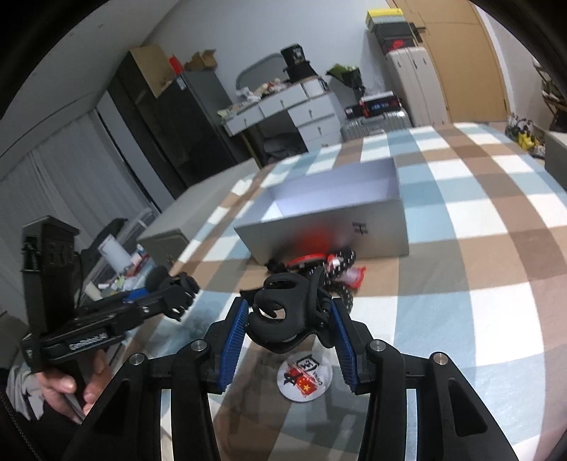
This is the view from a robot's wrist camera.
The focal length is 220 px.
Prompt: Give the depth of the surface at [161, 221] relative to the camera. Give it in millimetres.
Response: Roughly 654 millimetres.

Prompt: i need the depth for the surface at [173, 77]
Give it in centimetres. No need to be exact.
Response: Roughly 156 centimetres.

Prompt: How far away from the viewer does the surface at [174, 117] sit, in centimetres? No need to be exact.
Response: Roughly 170 centimetres.

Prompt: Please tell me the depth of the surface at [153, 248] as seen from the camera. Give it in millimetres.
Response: Roughly 640 millimetres.

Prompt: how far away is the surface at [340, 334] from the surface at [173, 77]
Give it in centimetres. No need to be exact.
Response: Roughly 268 centimetres.

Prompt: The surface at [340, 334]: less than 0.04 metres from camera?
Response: No.

